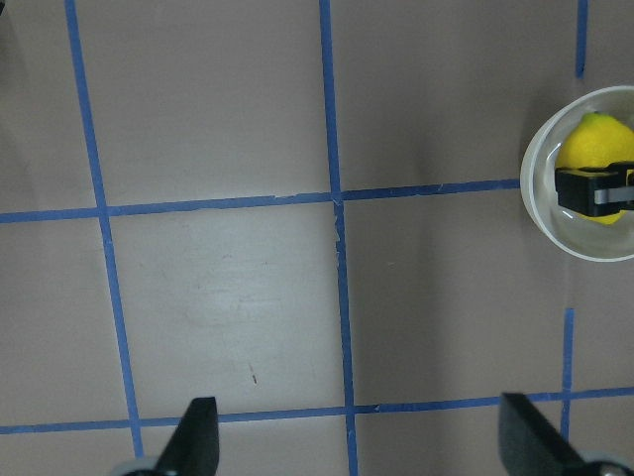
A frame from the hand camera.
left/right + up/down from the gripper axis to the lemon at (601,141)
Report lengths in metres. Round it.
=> right by 0.24, up by 0.12
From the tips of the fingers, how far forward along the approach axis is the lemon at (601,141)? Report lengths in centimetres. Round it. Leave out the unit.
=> 26
